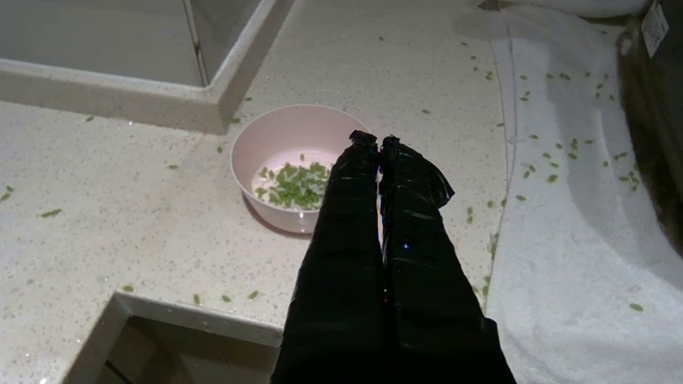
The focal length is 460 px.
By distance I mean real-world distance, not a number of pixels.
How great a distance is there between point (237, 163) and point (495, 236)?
21.7 centimetres

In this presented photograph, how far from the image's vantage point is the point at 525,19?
1.903 feet

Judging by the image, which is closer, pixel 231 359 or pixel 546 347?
pixel 546 347

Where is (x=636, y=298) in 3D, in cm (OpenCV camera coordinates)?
(21.5, 7.8, 33.9)

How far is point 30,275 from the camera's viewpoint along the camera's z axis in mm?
334

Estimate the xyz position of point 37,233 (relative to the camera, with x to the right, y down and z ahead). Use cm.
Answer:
(-24.1, 3.3, 35.8)

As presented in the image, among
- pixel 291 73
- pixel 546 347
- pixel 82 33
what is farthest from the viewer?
pixel 291 73

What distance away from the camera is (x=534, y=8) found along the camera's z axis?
58.9 centimetres

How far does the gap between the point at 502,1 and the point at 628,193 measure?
12.75 inches

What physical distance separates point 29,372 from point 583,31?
2.107ft

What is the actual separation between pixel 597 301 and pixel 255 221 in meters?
0.26

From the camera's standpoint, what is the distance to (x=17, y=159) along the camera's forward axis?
1.333 ft

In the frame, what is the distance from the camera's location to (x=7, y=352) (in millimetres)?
299

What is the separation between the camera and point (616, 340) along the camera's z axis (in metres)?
0.32

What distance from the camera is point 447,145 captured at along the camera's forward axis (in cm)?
44.1

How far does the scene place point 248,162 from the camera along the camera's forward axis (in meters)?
0.39

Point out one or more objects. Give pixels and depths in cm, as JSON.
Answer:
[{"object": "bowl", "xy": [283, 172], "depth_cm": 40.6}]

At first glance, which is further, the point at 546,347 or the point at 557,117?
the point at 557,117
